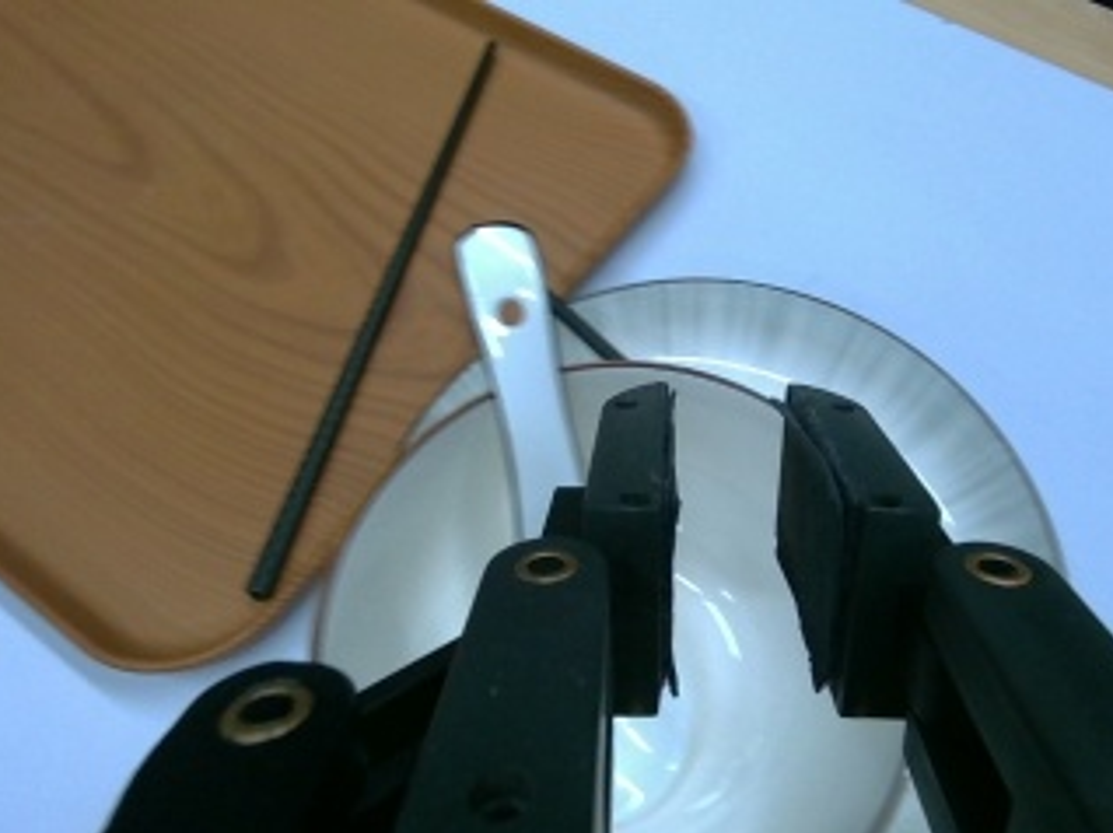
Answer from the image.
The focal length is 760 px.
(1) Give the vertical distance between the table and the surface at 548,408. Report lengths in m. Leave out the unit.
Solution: 0.074
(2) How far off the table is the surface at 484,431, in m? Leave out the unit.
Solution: 0.071
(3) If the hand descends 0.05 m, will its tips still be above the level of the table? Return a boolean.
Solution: True.
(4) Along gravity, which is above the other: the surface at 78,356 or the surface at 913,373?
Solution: surface at 913,373
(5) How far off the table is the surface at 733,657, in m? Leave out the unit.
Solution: 0.022
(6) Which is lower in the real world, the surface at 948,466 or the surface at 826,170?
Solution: surface at 826,170
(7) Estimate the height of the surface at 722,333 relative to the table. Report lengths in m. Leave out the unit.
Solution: 0.020
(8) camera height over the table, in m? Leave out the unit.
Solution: 0.218
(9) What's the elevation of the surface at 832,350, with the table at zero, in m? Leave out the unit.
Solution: 0.023
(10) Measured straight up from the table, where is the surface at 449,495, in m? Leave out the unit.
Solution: 0.064
